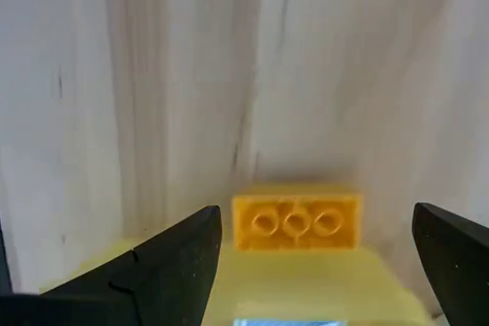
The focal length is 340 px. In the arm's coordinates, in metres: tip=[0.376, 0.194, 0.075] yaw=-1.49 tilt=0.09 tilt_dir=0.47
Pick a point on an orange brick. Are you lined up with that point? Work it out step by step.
Orange brick: pixel (297, 222)
Going straight down, the gripper lands at: (318, 163)
Offset right in the image ≈ -0.010 m
Offset up in the image ≈ -0.025 m
Image right, in the arm's axes = (cos(yaw), sin(yaw)) = (cos(-1.49), sin(-1.49)) = (0.081, -0.997)
Image up, in the arm's axes = (-sin(yaw), cos(yaw)) = (0.997, 0.081)
Move = offset right × image right + offset up × image up = -0.010 × (0.081, -0.997) + (-0.025) × (0.997, 0.081) = (-0.026, 0.008) m
Goal = tip + move = (0.376, 0.194) + (-0.026, 0.008) = (0.350, 0.202) m
Length of the move = √((-0.026)² + 0.008²) = 0.027 m
Lined up (within 0.02 m)? 0.027 ≥ 0.02, so no
